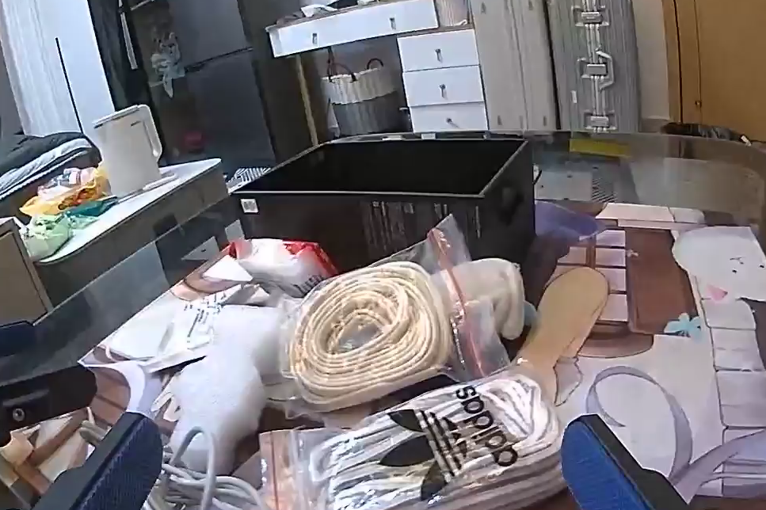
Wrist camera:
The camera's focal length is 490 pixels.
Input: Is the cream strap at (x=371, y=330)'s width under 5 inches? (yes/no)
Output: Yes.
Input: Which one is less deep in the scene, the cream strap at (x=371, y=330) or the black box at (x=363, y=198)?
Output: cream strap
